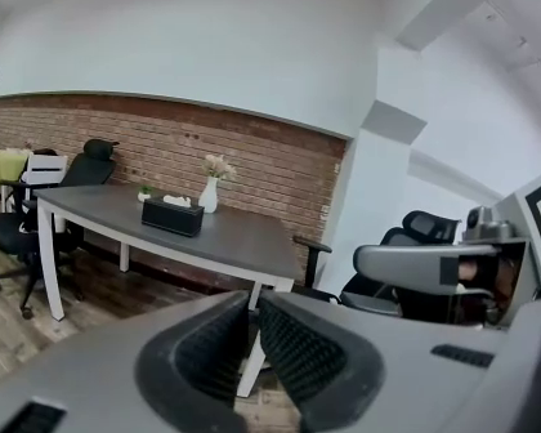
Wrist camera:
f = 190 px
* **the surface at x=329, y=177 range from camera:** 1364 mm.
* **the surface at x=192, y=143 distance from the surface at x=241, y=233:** 836 mm.
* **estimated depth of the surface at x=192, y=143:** 1255 mm.
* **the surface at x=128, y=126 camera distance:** 1187 mm.
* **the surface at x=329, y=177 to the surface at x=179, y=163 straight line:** 1091 mm.
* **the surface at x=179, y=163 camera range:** 1275 mm.
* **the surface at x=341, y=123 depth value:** 1166 mm.
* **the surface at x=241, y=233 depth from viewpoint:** 855 mm.
